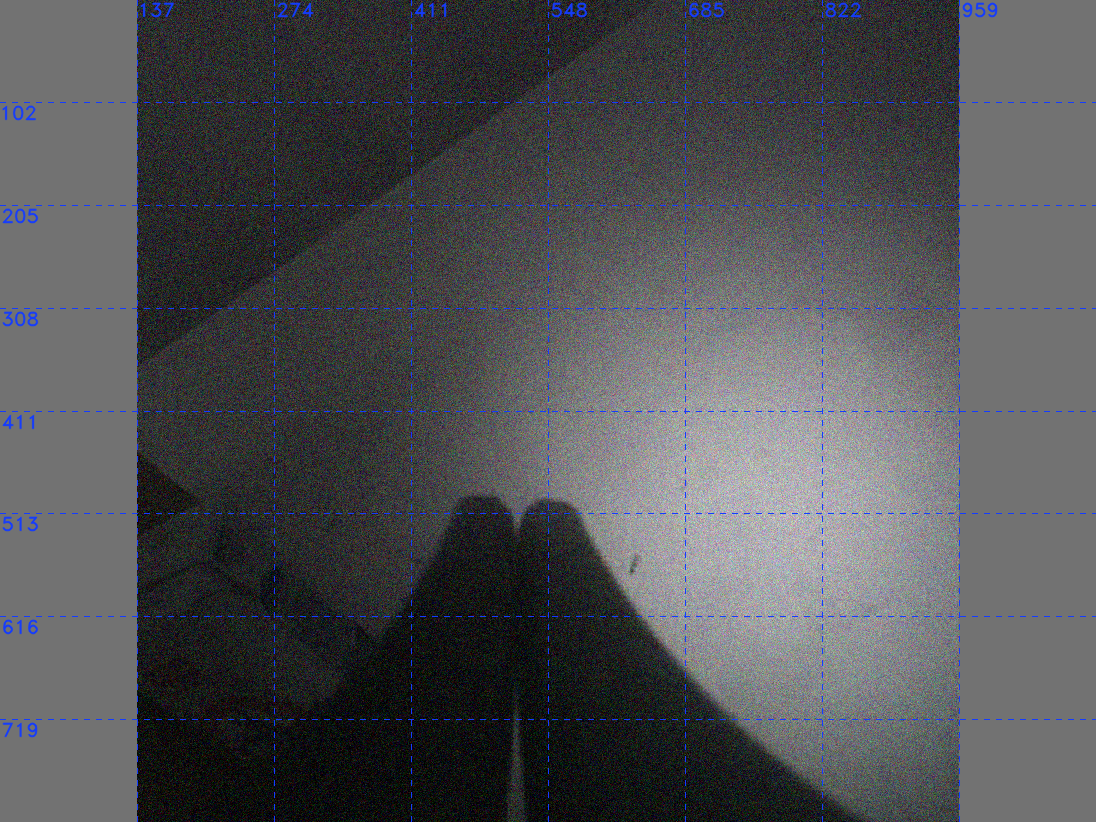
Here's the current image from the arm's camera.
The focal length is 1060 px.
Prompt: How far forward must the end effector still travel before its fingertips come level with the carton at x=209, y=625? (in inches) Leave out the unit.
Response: 6.0

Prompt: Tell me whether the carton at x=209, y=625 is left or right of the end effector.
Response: left

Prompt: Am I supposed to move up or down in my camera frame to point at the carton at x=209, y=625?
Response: down

